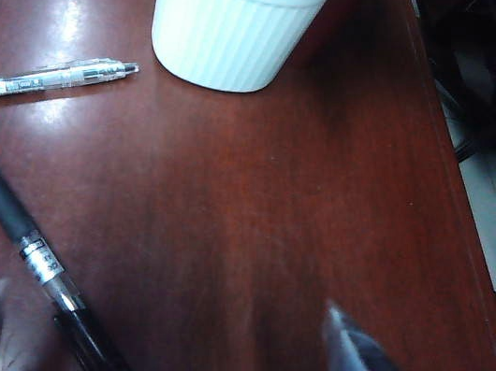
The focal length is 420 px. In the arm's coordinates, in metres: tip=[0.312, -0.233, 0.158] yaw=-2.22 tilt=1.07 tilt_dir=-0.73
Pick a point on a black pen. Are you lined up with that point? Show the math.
Black pen: pixel (97, 354)
Where the gripper would land, going straight down: (141, 366)
Gap right in the picture ~ -0.019 m
Gap up in the picture ~ 0.003 m
Picture right, in the arm's axes = (cos(yaw), sin(yaw)) = (cos(-2.22), sin(-2.22)) = (-0.605, -0.797)
Picture up, in the arm's axes = (-sin(yaw), cos(yaw)) = (0.797, -0.605)
Move = gap right * picture right + gap up * picture up = -0.019 * (-0.605, -0.797) + 0.003 * (0.797, -0.605) = (0.014, 0.013) m
Goal = tip + move = (0.312, -0.233) + (0.014, 0.013) = (0.326, -0.220) m
Length of the move = sqrt(0.014**2 + 0.013**2) = 0.019 m
Lined up (within 0.02 m)? 0.019 < 0.02, so yes
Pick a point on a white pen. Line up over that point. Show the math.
White pen: pixel (95, 71)
Where the gripper would land, going straight down: (141, 366)
Gap right in the picture ~ -0.041 m
Gap up in the picture ~ 0.146 m
Picture right, in the arm's axes = (cos(yaw), sin(yaw)) = (cos(-2.22), sin(-2.22)) = (-0.605, -0.797)
Picture up, in the arm's axes = (-sin(yaw), cos(yaw)) = (0.797, -0.605)
Move = gap right * picture right + gap up * picture up = -0.041 * (-0.605, -0.797) + 0.146 * (0.797, -0.605) = (0.141, -0.056) m
Goal = tip + move = (0.312, -0.233) + (0.141, -0.056) = (0.453, -0.289) m
Length of the move = sqrt(0.141**2 + (-0.056)**2) = 0.152 m
Lined up before the move (within 0.02 m)? 0.152 >= 0.02, so no
